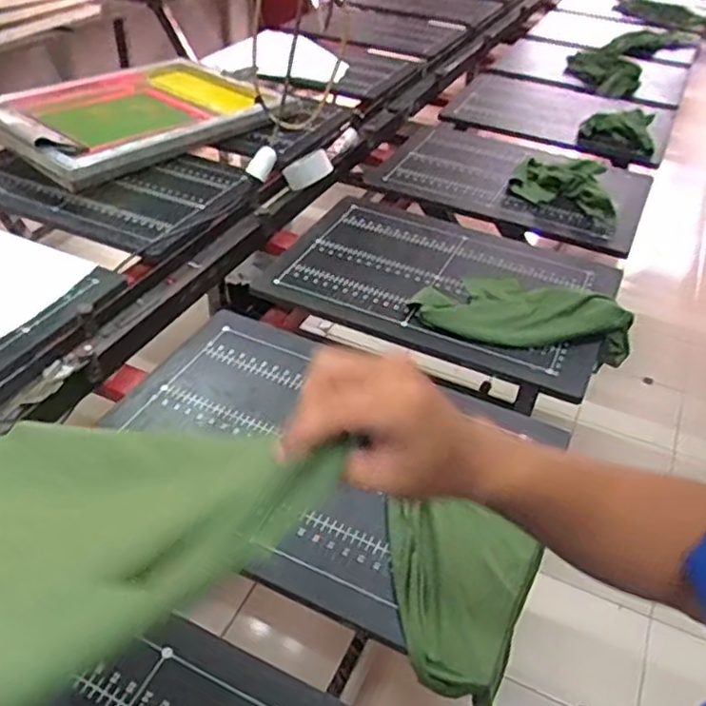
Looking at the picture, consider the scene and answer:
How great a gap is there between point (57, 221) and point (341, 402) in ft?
3.72

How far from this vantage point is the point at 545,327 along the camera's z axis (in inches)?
42.55

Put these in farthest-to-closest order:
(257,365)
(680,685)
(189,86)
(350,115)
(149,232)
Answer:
(189,86) → (350,115) → (680,685) → (149,232) → (257,365)

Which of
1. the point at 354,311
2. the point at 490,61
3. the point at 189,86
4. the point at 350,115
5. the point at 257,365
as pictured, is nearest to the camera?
the point at 257,365

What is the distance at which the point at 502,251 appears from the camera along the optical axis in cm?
127.2

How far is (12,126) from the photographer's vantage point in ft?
4.52

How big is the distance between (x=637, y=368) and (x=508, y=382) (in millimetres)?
1268

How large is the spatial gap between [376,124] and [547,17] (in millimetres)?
1427

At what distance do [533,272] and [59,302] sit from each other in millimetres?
815

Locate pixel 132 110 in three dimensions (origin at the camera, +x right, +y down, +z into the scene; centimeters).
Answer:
(-55.6, -61.1, 169.6)

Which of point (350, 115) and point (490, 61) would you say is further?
point (490, 61)

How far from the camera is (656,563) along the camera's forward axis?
0.45 m

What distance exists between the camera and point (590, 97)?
178.0cm

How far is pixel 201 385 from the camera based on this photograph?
3.199 ft

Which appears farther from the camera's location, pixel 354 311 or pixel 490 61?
pixel 490 61

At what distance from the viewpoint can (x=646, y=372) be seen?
2.13 meters

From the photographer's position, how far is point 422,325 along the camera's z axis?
3.612 feet

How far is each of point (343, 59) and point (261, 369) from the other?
1.31m

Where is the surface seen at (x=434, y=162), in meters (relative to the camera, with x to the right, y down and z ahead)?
(0.184, -0.432, 1.519)

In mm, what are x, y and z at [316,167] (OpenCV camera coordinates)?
(-75, -381, 1381)

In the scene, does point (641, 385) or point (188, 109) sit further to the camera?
point (641, 385)

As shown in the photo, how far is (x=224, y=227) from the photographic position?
1294 mm

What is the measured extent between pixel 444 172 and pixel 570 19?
3.947 ft
